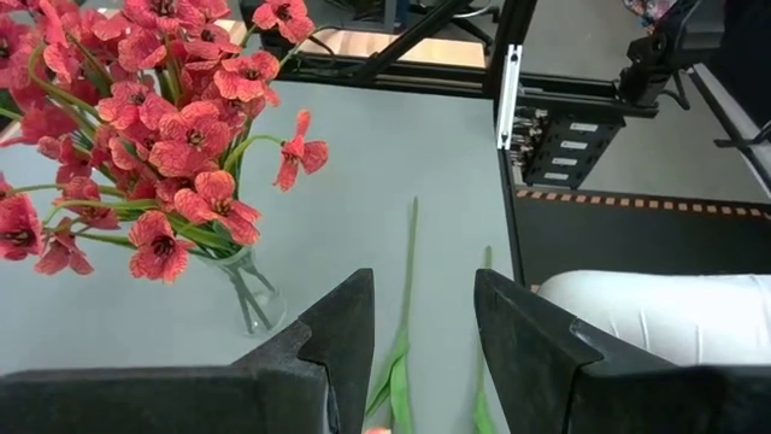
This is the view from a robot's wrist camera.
### Please determine the vector pointing from the gripper's fingertips to the red blossom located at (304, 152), with components in cm along the camera axes (x right, y down, z forward).
(-4.9, -5.0, 6.9)

### What are the components, in cm, of the vector that starts at the fingertips and ends at the red flower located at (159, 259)? Use camera axes x right, y down, z forward.
(-11.6, -0.1, 6.9)

